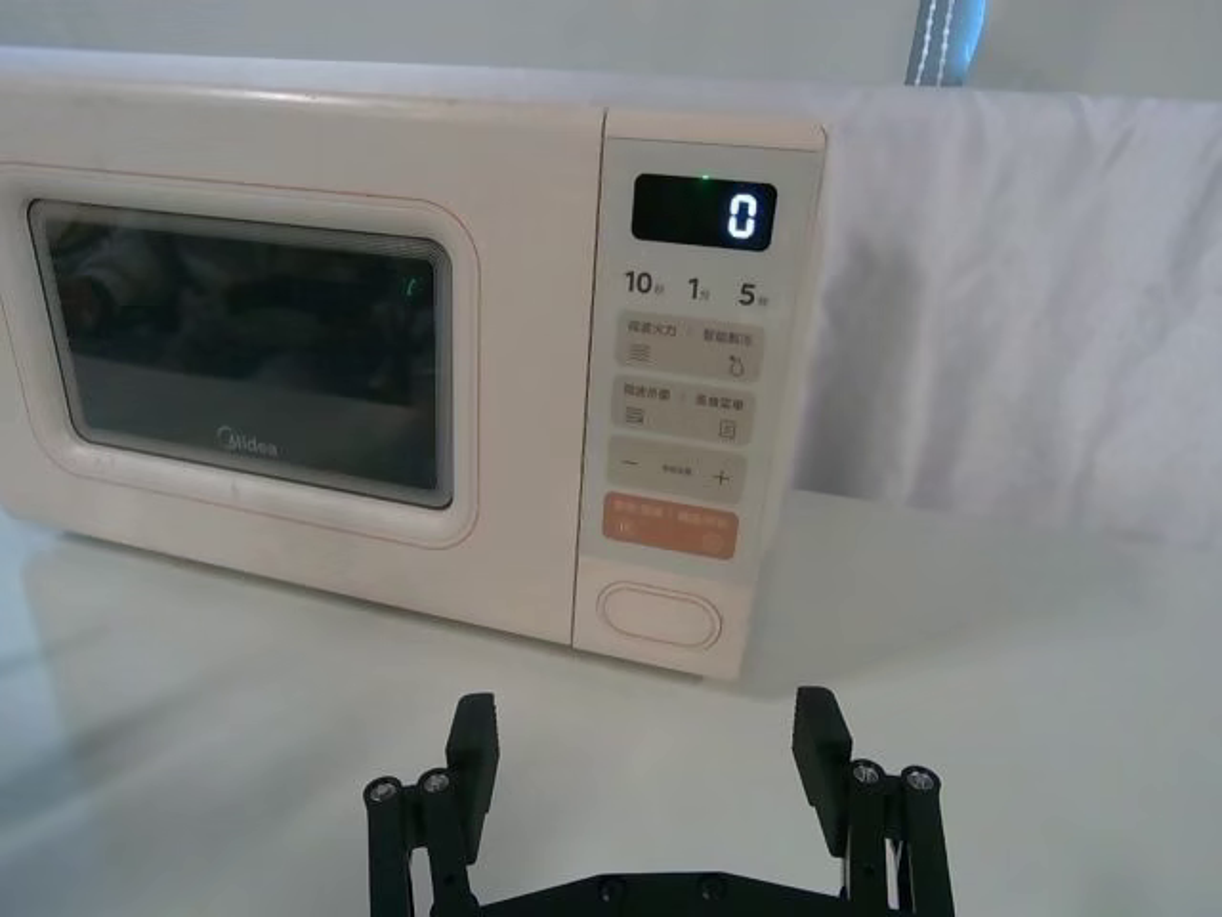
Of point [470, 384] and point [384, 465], point [470, 384] is higher.
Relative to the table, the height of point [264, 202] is 20.5 cm.
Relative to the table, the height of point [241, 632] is 0.0 cm.
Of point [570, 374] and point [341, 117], point [570, 374] is lower.
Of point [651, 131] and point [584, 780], point [584, 780] is lower.
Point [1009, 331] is 12.6 cm above the table.
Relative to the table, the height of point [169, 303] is 15.3 cm.
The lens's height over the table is 24.3 cm.
